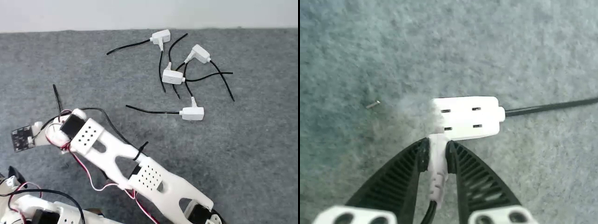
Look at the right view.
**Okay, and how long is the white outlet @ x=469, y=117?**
Maybe 4.9 cm.

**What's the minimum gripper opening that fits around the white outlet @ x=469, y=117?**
My estimate is 3.1 cm.

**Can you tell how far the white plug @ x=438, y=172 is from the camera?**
Approximately 12.3 cm.

